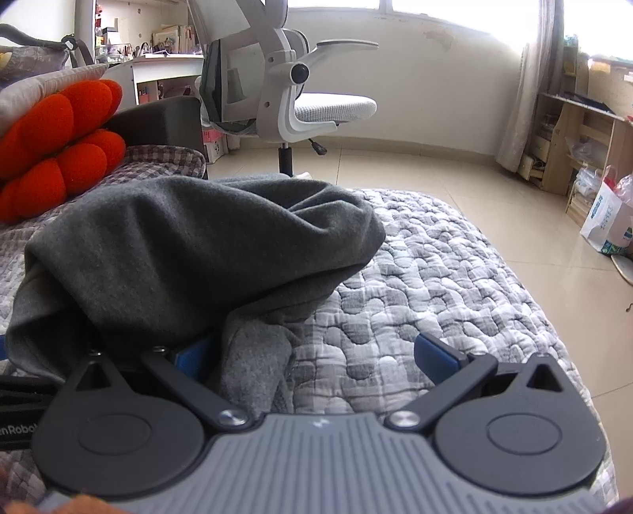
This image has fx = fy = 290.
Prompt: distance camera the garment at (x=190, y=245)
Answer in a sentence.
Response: The range from the camera to the garment at (x=190, y=245) is 0.105 m.

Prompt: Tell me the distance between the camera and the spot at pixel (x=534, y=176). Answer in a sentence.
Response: Relative to the camera, the spot at pixel (x=534, y=176) sits at a depth of 1.640 m.

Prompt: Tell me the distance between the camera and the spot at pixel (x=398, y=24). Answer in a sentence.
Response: The z-distance from the camera to the spot at pixel (x=398, y=24) is 1.508 m.

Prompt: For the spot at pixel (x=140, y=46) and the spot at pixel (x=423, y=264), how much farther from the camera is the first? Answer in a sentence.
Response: With the spot at pixel (x=423, y=264) set to zero depth, the spot at pixel (x=140, y=46) sits at 0.961 m.

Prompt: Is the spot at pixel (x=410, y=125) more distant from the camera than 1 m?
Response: yes

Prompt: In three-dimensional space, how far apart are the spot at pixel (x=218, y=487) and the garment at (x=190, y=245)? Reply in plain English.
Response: Straight-line distance, the spot at pixel (x=218, y=487) to the garment at (x=190, y=245): 0.087 m.

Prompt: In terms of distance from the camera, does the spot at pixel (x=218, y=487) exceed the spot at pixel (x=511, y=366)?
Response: no

